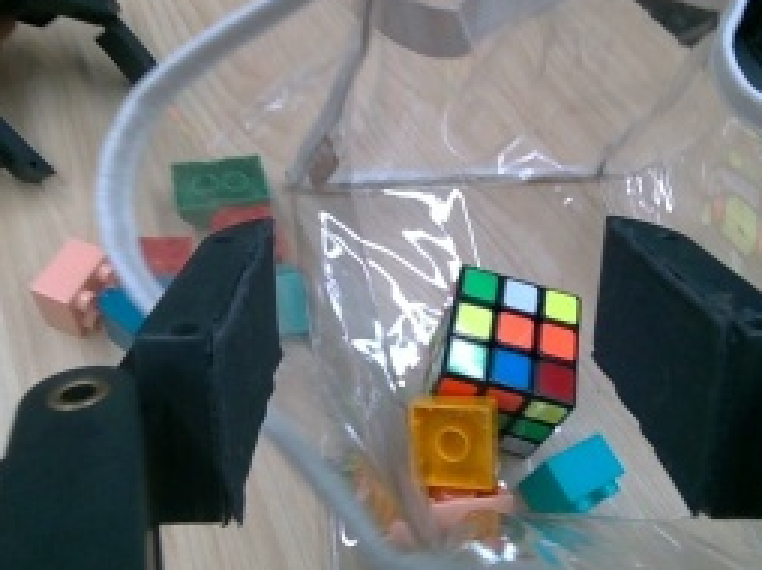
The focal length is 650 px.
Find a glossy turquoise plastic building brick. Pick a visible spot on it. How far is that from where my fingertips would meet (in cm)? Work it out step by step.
Where the fingertips would meet: pixel (434, 257), depth ≈ 11.2 cm
Glossy turquoise plastic building brick: pixel (571, 481), depth ≈ 26.8 cm
Ahead = object depth − fingertip depth = 26.8 − 11.2 = 15.6 cm
Right of the fingertips ≈ 6.9 cm
Down from the fingertips ≈ 10.2 cm
Straight-line distance = √(ahead² + right² + down²) = √(15.6² + 6.9² + 10.2²) = 19.9 cm
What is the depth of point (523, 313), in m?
0.28
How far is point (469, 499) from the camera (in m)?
0.24
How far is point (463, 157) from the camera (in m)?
0.41
